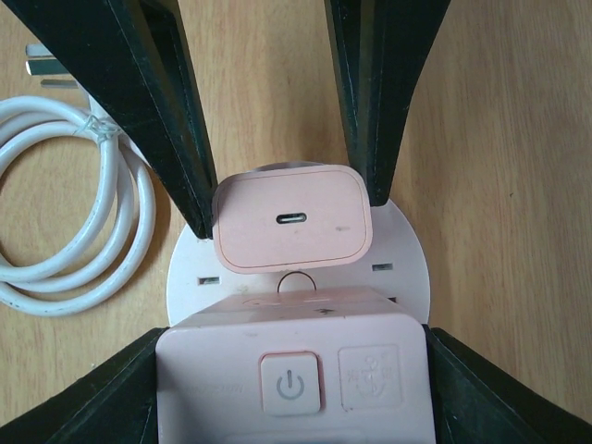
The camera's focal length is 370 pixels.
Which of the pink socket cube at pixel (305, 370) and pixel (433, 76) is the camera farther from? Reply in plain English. Pixel (433, 76) sits farther back.
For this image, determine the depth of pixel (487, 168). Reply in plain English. Maybe 168 millimetres.
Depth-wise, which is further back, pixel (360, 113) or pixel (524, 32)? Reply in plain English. Pixel (524, 32) is further away.
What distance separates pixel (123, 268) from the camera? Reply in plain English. That's 168 millimetres.
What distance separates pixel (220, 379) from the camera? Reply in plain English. Somewhere near 77 millimetres.
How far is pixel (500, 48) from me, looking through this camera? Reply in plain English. The camera is 175 millimetres from pixel (500, 48).
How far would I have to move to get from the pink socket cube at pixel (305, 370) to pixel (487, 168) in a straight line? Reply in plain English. The distance is about 138 millimetres.
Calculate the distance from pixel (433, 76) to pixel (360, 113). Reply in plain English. Just about 111 millimetres.
